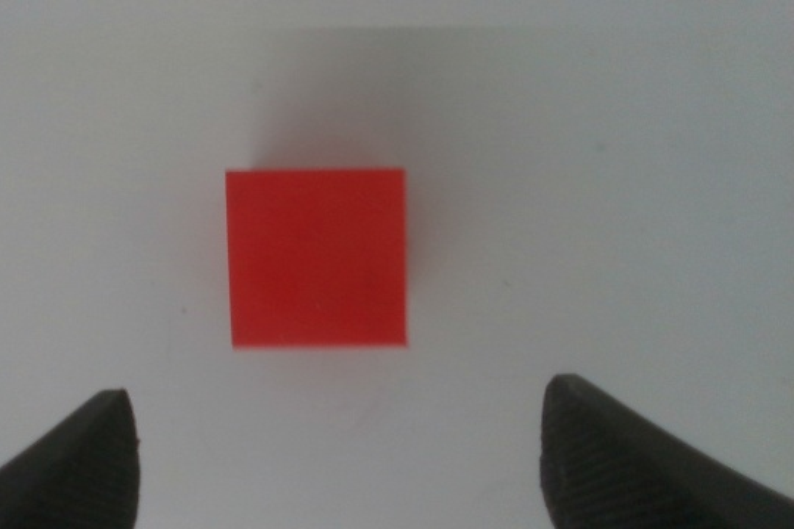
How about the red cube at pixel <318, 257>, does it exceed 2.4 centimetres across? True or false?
True
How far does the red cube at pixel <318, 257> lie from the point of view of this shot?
Around 17.7 centimetres.
